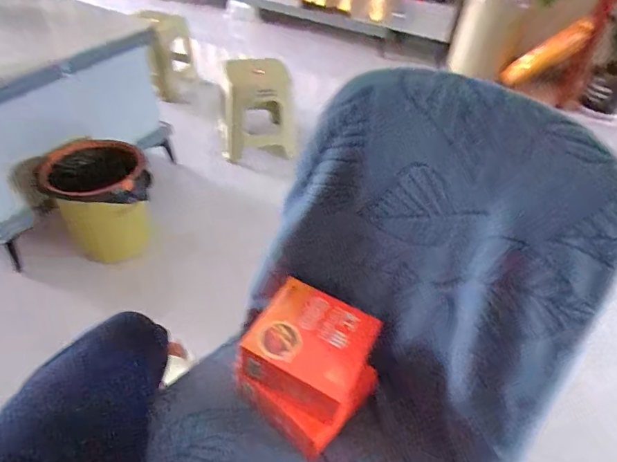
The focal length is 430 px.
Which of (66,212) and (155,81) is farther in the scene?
(155,81)

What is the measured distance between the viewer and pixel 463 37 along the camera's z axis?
238.4 cm

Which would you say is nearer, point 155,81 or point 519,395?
point 519,395

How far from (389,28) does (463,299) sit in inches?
99.74

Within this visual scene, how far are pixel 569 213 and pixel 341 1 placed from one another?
2.554 metres

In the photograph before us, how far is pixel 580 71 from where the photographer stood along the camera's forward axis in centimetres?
223.1

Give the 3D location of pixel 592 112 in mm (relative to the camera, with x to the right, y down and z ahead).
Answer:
(1516, -633, 2320)

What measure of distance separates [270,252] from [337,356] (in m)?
0.187

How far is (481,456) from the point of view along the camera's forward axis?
490 mm

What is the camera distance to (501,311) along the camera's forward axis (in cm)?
45.3

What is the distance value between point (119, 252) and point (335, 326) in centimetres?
104.2

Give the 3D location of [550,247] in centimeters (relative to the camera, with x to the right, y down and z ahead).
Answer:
(22.2, 1.5, 39.8)

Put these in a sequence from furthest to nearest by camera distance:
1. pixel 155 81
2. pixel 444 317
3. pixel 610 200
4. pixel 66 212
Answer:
pixel 155 81, pixel 66 212, pixel 444 317, pixel 610 200

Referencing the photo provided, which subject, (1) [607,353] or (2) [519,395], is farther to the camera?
(1) [607,353]

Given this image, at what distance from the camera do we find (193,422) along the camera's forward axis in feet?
1.840

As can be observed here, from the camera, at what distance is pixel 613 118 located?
7.528ft

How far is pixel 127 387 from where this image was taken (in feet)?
1.907

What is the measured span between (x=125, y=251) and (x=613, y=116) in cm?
246.5

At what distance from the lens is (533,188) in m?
0.396

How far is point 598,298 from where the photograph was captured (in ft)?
1.260

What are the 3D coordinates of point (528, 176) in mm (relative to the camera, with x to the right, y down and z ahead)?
(201, -50, 397)

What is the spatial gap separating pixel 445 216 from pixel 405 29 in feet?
8.260

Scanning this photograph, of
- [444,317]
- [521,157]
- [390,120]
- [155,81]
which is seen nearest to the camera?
[521,157]
